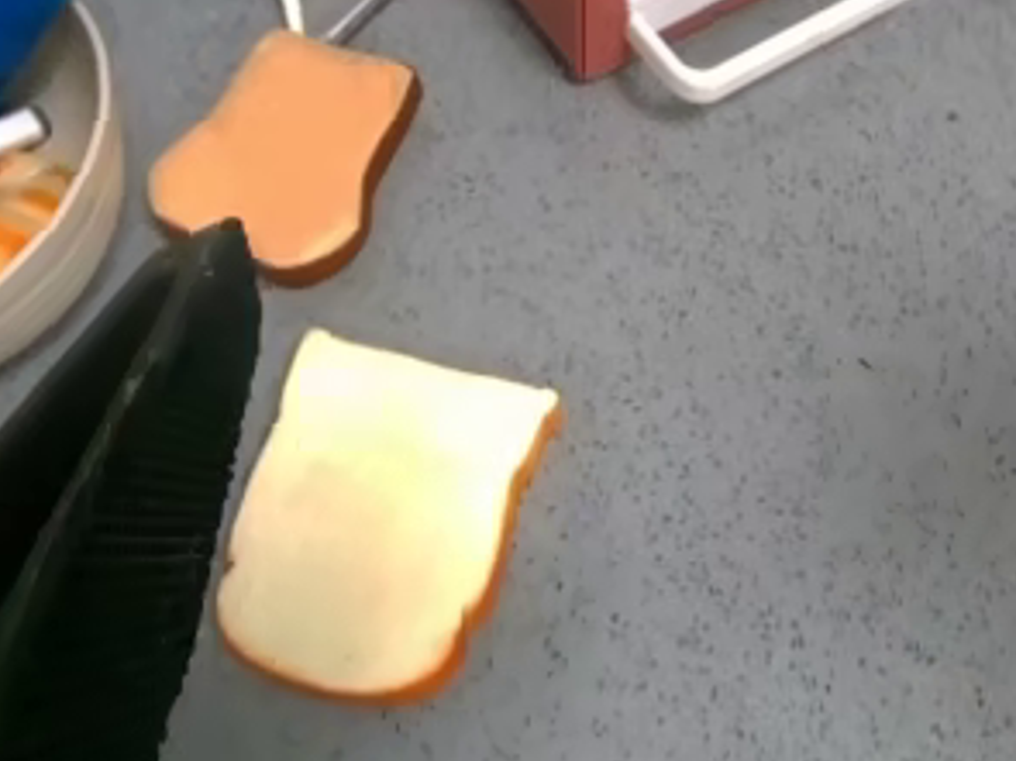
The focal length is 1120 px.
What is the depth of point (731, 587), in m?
0.426
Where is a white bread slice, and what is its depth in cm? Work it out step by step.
Position in the image: (370, 538)
Endpoints: (315, 689), (435, 366)
Apparent size = sqrt((435 - 315)**2 + (689 - 366)**2) = 345 px
True size ~ 12.8 cm
Distance from the camera = focal length * true size / apparent size = 1120 * 12.8 / 345 = 41.6 cm
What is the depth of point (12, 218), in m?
0.448
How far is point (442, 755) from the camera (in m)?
0.398
